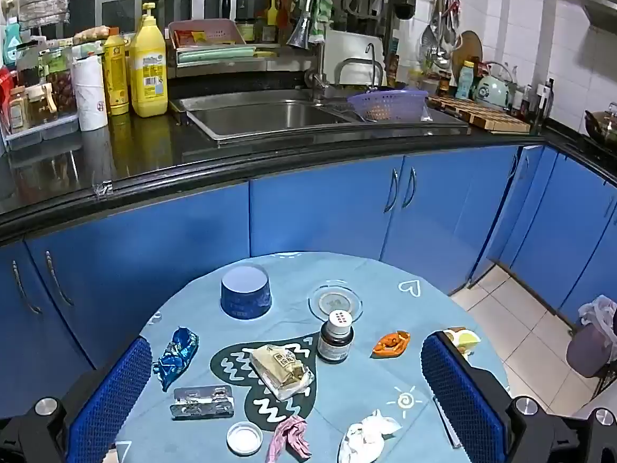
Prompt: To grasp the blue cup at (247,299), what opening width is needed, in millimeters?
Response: Close to 71 millimeters.

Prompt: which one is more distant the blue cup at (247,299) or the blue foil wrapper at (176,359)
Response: That's the blue cup.

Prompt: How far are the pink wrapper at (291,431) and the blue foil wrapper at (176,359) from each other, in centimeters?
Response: About 17.2 centimeters.

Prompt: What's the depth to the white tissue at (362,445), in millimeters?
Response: 309 millimeters or so.

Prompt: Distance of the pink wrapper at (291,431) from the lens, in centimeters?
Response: It's about 32.1 centimeters away.

